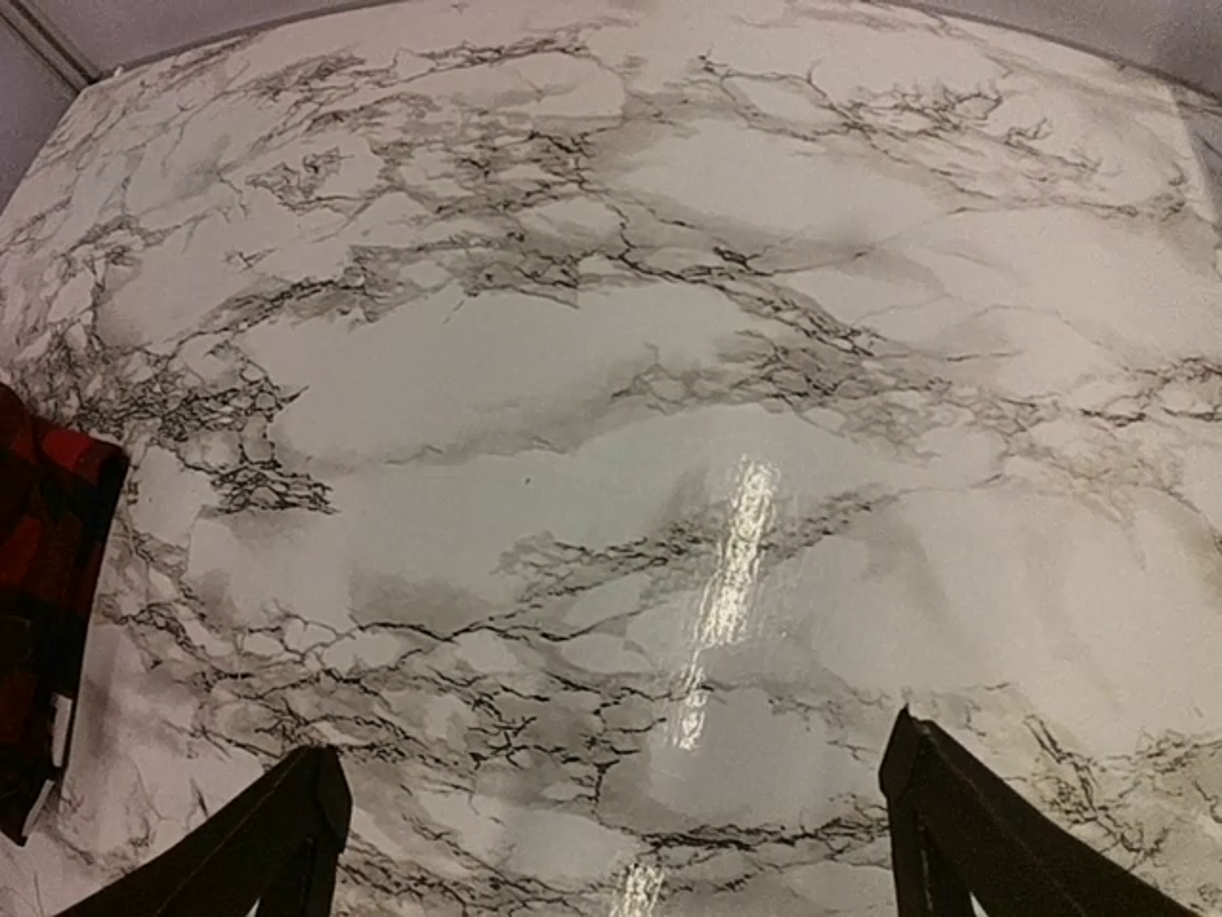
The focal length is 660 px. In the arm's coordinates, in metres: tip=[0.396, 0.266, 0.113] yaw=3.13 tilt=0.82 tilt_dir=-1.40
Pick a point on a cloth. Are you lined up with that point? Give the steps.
Cloth: pixel (62, 478)
Where the gripper would land if lowered vertically: (664, 735)
Gap right in the image ~ -0.293 m
Gap up in the image ~ 0.097 m
Image right, in the arm's axes = (cos(yaw), sin(yaw)) = (cos(3.13), sin(3.13)) = (-1.000, 0.012)
Image up, in the arm's axes = (-sin(yaw), cos(yaw)) = (-0.012, -1.000)
Move = gap right * image right + gap up * image up = -0.293 * (-1.000, 0.012) + 0.097 * (-0.012, -1.000) = (0.292, -0.101) m
New position = tip + move = (0.396, 0.266) + (0.292, -0.101) = (0.688, 0.165) m
Length of the move = sqrt(0.292**2 + (-0.101)**2) = 0.309 m
Lined up (within 0.02 m)? 0.309 >= 0.02, so no
